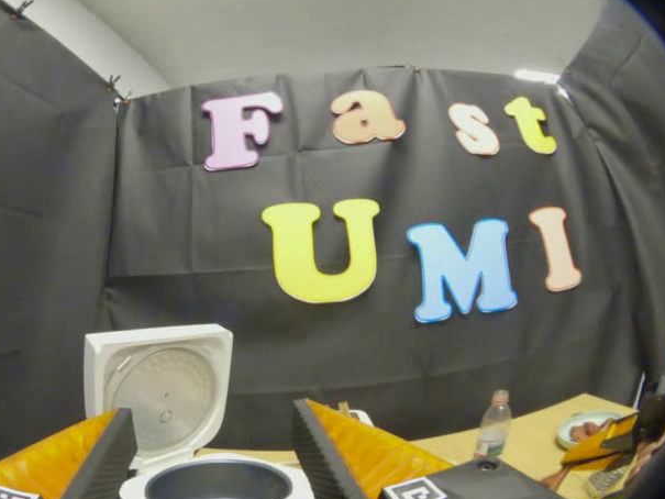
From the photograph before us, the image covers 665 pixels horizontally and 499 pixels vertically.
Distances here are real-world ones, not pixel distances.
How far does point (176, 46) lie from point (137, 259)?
102.41 inches

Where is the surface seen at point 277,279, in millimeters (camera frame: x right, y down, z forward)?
(-159, 100, 1011)

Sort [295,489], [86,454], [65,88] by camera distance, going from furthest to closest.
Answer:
[65,88]
[295,489]
[86,454]

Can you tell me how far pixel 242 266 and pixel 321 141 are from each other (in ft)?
1.78

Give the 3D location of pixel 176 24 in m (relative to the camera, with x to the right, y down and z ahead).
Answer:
(-1.059, -2.146, 2.136)

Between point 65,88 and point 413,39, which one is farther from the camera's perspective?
point 413,39

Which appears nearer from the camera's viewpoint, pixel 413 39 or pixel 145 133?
pixel 145 133

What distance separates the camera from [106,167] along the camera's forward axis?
108.4 cm

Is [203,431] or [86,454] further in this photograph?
[203,431]

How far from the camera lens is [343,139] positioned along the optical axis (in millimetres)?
1141

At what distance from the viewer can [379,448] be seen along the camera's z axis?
0.11 meters

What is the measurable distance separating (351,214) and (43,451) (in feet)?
3.37

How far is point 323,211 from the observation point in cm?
107.7

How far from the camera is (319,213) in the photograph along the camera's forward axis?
3.518 feet

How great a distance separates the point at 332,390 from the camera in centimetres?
96.0

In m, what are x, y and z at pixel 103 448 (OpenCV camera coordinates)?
(-0.073, 0.083, 0.085)

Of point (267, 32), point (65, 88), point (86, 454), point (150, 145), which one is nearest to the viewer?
point (86, 454)

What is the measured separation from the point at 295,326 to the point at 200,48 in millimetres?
2893

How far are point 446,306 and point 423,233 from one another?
0.838 feet

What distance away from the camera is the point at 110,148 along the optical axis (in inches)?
44.37

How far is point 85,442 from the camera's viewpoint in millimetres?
86

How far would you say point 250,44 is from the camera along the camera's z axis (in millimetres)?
2506

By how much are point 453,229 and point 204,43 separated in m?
2.74
